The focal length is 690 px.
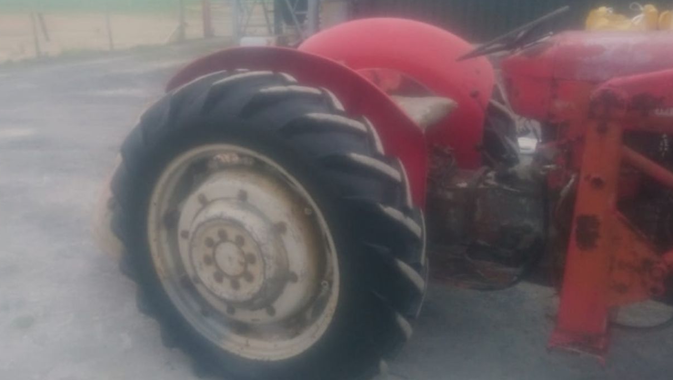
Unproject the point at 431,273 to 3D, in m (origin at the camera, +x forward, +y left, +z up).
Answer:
(2.52, -0.34, -0.30)

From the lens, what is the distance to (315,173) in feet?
6.47

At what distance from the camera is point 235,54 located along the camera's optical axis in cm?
233

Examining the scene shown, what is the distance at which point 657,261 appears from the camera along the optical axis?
2034 millimetres

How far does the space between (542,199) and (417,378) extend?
29.5 inches

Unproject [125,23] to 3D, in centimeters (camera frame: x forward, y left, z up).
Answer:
(2413, 755, 598)

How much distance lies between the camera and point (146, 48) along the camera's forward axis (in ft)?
51.8

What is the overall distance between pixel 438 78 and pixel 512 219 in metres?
0.71

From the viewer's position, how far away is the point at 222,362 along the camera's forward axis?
2306 mm

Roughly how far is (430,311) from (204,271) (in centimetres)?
108

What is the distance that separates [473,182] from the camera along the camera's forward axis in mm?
2505

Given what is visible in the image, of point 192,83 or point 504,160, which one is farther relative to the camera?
point 504,160

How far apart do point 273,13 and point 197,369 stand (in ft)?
41.4

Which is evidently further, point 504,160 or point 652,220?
point 504,160

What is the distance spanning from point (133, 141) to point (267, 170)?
458 millimetres

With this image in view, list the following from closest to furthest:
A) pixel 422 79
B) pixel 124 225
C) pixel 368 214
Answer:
1. pixel 368 214
2. pixel 124 225
3. pixel 422 79

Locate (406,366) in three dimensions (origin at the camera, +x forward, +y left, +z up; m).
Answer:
(2.53, -0.25, -0.64)

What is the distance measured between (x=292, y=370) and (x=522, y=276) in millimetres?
864

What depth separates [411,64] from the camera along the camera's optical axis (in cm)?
286

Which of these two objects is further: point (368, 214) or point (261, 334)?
point (261, 334)

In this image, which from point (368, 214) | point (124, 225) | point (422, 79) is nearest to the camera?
point (368, 214)

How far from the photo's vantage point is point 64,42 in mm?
17041

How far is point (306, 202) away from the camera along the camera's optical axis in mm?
2175
